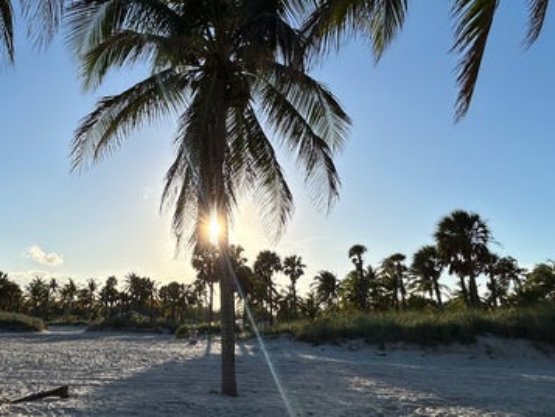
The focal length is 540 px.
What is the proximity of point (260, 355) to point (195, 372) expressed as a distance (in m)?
6.77

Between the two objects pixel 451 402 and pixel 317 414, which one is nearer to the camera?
pixel 317 414

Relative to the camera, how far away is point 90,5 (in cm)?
825

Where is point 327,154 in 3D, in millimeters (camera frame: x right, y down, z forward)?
(844, -964, 10060)

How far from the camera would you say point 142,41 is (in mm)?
8248

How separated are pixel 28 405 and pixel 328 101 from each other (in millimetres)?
6843

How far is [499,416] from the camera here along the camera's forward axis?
8.13m

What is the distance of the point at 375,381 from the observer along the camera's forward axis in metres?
11.7

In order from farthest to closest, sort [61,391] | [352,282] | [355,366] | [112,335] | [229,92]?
1. [352,282]
2. [112,335]
3. [355,366]
4. [229,92]
5. [61,391]

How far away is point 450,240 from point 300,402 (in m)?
29.2

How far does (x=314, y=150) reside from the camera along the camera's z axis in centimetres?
983

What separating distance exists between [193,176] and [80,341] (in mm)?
17786

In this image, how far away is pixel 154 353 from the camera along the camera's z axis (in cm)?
1710

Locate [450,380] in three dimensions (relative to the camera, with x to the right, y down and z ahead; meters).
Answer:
(3.56, 3.64, 12.37)

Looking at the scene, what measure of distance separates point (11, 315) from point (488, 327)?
32.4 m

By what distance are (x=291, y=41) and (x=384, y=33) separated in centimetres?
141

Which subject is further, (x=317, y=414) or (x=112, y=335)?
(x=112, y=335)

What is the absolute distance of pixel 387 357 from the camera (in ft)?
62.8

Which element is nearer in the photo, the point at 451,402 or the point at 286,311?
the point at 451,402

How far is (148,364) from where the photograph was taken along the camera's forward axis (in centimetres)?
1318

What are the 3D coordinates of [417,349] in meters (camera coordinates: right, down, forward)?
(4.63, 4.79, 19.69)

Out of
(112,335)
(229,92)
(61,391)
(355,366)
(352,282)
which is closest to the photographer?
(61,391)

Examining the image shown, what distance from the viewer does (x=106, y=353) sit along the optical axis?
16030mm
